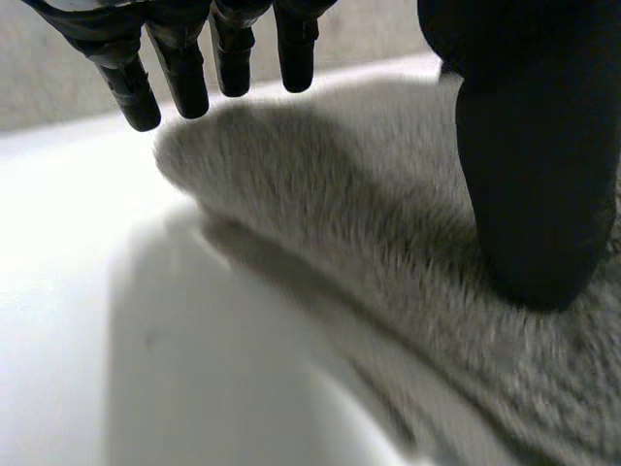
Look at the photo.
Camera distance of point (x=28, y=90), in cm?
49.9 centimeters or so.
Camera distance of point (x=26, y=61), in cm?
48.5 centimeters or so.
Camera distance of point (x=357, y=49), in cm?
66.6 centimeters or so.
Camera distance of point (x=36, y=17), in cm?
47.1 centimeters or so.
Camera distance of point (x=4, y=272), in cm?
20.9 centimeters or so.
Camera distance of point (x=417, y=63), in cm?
65.3 centimeters or so.
